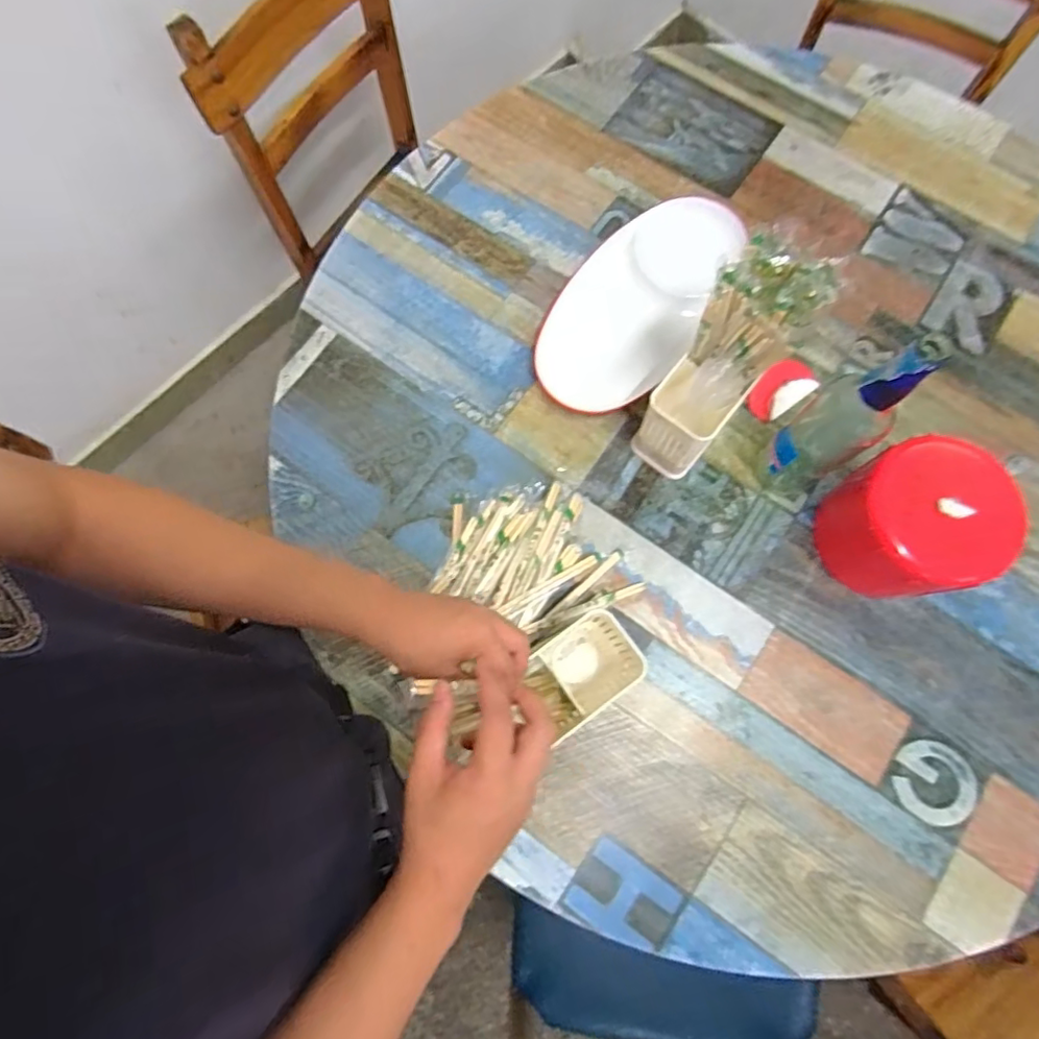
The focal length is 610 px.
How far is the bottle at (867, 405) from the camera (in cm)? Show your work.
Opposite edges: (762, 472), (950, 345)
True size ≈ 22.3 cm
Size in pixels = √((950 − 762)² + (472 − 345)²) = 227 px
Depth = focal length × true size ÷ size in pixels = 610 × 22.3 ÷ 227 = 59.9 cm
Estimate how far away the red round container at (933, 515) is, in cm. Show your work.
Opposite edges: (813, 515), (1029, 515)
True size ≈ 22.8 cm
Size in pixels = 1029 − 813 = 216 px
Depth = focal length × true size ÷ size in pixels = 610 × 22.8 ÷ 216 = 64.4 cm
